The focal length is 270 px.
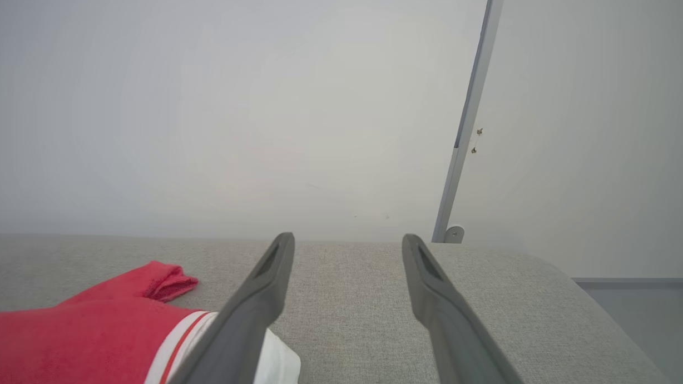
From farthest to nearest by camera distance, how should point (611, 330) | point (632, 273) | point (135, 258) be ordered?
point (632, 273)
point (135, 258)
point (611, 330)

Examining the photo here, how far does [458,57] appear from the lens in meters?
0.42

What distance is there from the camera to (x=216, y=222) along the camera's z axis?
52.8 cm

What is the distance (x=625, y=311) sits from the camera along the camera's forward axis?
2.433 feet

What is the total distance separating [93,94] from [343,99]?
0.39 meters

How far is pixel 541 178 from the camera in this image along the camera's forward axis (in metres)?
0.59

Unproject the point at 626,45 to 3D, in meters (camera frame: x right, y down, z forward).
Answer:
(0.525, -0.271, 0.472)

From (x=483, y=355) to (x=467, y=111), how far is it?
518 millimetres

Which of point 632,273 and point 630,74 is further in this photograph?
point 632,273

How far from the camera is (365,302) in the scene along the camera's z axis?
287mm

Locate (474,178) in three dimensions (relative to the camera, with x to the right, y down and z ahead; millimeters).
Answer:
(283, -30, 583)

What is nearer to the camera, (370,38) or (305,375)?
(305,375)

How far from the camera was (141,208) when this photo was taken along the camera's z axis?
1.678 feet

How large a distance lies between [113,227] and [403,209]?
564mm

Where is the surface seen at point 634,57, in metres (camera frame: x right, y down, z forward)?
(0.553, -0.254, 0.482)

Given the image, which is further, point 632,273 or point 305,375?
point 632,273

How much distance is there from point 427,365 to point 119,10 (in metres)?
0.57

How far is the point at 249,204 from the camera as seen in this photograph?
0.52 meters

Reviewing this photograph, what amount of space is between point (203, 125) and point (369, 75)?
28.0 cm

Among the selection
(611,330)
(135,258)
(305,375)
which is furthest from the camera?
(135,258)

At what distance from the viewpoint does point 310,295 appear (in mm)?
291

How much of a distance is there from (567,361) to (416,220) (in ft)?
1.08

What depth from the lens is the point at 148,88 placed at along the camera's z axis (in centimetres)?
41.9
